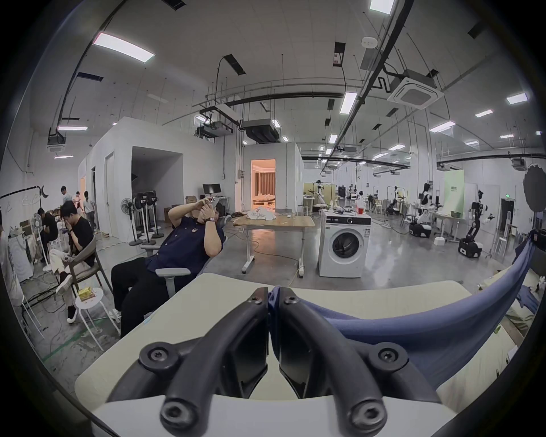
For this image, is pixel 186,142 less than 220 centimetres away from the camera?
no
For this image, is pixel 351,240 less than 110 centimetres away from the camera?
no
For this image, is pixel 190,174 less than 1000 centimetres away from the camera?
yes
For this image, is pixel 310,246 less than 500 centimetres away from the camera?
yes
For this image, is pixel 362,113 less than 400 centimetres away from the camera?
no
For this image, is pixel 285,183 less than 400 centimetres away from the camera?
no
